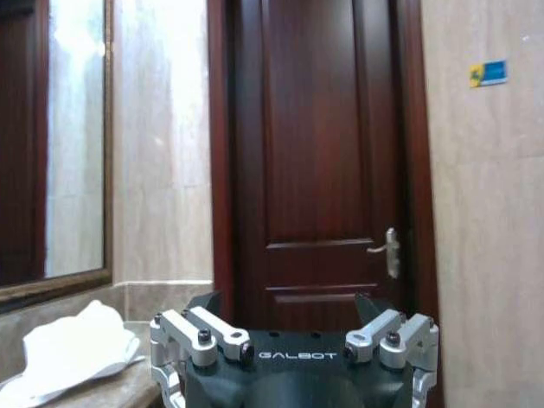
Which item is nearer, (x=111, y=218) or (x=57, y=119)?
(x=111, y=218)

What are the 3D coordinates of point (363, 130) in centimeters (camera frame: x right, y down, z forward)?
(37.3, -22.6, 115.0)

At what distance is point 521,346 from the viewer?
94.0 cm

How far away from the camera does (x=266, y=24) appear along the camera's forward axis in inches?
48.72

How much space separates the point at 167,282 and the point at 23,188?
812 mm

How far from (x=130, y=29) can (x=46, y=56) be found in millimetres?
384

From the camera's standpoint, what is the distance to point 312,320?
1146mm

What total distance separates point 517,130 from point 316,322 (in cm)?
88.7

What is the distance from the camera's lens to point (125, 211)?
3.862 feet

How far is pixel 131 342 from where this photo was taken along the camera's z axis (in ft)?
2.617

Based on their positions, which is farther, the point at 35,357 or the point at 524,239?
the point at 524,239

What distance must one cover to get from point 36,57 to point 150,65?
0.524m

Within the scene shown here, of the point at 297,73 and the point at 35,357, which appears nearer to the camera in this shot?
the point at 35,357

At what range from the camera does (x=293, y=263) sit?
116.9 centimetres

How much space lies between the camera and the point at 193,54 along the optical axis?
3.913 feet

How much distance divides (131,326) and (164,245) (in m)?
0.257

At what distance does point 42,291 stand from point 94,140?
1.986 feet

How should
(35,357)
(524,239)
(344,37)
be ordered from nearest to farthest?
(35,357) < (524,239) < (344,37)

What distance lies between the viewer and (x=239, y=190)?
1.213 meters

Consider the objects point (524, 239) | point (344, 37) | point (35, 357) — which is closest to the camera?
point (35, 357)

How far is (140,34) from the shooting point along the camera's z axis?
4.065 feet

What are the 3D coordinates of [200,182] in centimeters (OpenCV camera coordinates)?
(-29.1, -6.4, 114.8)

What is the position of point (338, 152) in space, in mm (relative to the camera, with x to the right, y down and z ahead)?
(273, -159, 1163)
